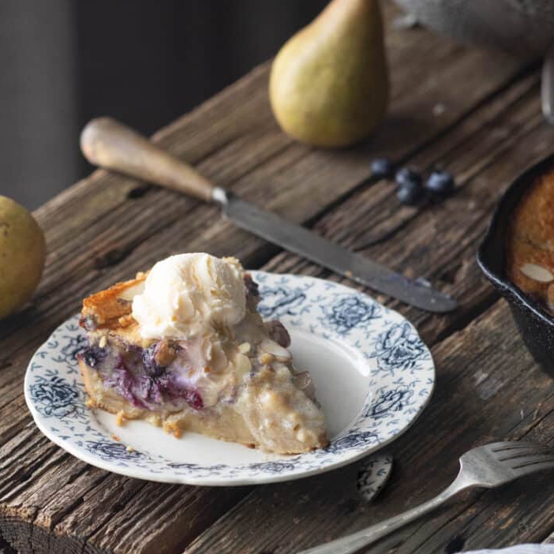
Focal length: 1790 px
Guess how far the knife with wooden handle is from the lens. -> Roughly 96.6 cm from the viewpoint.
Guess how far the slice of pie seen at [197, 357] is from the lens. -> Roughly 78.4 cm from the viewpoint.
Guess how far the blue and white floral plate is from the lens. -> Roughly 83.8 cm from the viewpoint.
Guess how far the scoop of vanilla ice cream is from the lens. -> Roughly 78.3 cm from the viewpoint.
